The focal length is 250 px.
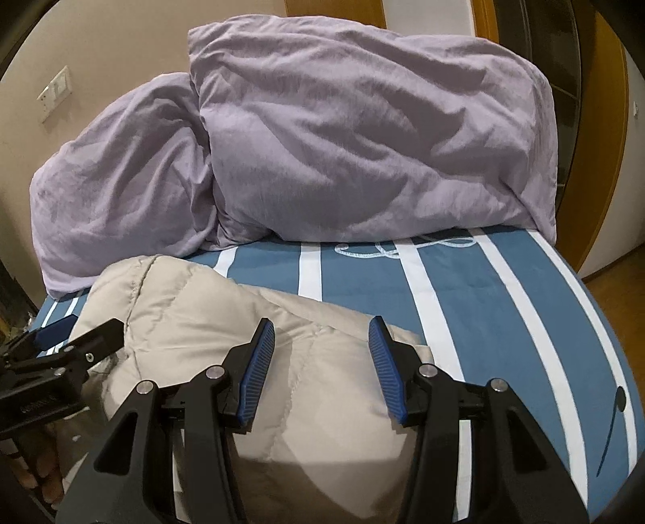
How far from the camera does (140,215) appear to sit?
31.2cm

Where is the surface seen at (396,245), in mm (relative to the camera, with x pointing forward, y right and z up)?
(338, 104, 23)

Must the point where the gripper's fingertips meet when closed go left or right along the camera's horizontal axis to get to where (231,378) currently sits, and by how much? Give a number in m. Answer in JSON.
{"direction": "left", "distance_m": 0.032}

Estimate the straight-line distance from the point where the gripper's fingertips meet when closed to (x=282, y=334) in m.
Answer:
0.023

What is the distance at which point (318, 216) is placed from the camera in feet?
1.045

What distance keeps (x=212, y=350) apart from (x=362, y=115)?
270 mm

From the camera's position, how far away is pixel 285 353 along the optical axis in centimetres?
12.1

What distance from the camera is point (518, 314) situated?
0.728 feet

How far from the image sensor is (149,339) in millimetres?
109

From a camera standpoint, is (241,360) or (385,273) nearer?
(241,360)

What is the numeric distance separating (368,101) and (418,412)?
0.290 meters

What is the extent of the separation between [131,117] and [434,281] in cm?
49.9

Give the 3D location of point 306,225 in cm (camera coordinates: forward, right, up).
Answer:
(33.1, -2.1, 4.8)

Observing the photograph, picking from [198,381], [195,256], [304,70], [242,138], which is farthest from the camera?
[195,256]

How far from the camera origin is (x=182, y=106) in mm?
291

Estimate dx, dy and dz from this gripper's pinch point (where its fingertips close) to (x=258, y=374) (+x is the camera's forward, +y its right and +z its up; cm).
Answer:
(-4.4, -2.5, -0.6)

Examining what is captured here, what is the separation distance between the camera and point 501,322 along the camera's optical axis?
8.68 inches

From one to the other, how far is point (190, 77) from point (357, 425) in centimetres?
47.0

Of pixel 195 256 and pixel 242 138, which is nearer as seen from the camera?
pixel 242 138

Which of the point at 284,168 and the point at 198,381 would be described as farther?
the point at 284,168

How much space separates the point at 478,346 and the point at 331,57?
36.3 cm

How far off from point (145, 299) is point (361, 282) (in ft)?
0.767

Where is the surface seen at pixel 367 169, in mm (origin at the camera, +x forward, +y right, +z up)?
(277, 54, 109)

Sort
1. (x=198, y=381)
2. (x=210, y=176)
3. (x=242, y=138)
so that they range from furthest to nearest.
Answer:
(x=210, y=176) → (x=242, y=138) → (x=198, y=381)

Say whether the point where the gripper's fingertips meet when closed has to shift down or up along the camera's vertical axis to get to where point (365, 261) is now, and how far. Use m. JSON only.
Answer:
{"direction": "up", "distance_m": 0.037}

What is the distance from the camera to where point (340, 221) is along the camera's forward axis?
324mm

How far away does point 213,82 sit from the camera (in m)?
0.261
